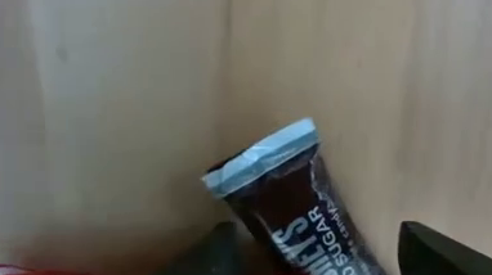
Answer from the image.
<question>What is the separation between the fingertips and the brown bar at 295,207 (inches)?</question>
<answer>0.6 inches</answer>
